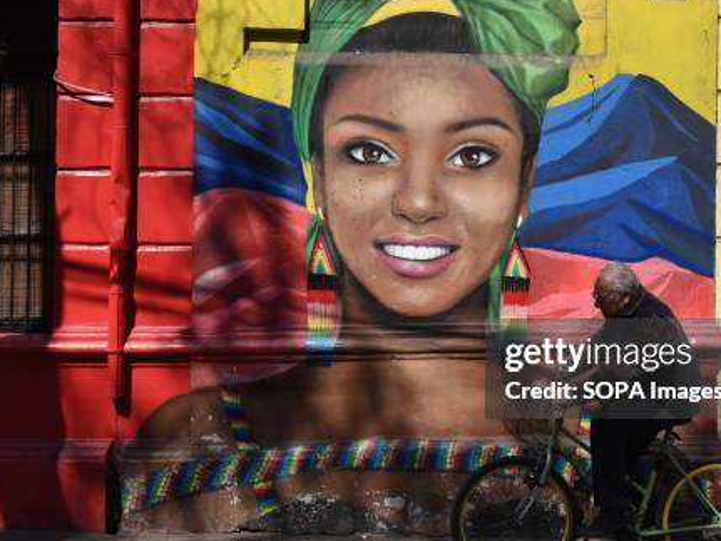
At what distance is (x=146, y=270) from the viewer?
641 centimetres

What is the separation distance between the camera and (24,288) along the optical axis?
22.1ft

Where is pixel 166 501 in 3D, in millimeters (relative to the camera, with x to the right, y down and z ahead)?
(-1234, 1470, 6232)

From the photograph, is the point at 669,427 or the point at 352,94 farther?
the point at 352,94

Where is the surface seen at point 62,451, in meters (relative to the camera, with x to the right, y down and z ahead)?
(-1.91, 1.16, 6.30)

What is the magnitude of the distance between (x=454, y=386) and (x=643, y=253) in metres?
1.53

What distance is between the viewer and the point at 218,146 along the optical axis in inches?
250

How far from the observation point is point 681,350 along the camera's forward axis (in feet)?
17.1

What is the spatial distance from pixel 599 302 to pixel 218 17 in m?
3.10

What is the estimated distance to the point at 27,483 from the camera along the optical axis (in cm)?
626

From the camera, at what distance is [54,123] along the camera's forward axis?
6.68 metres

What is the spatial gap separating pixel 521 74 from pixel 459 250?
4.05 feet

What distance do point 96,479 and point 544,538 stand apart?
9.37ft

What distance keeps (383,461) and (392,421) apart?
0.26 meters

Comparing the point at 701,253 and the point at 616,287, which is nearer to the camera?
the point at 616,287

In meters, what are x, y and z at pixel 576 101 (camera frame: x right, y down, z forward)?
(1.43, -1.12, 6.34)

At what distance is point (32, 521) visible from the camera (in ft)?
20.5

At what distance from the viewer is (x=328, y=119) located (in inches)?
252

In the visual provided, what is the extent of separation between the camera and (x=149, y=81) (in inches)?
252

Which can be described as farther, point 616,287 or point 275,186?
point 275,186

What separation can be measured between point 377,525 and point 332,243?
183 cm
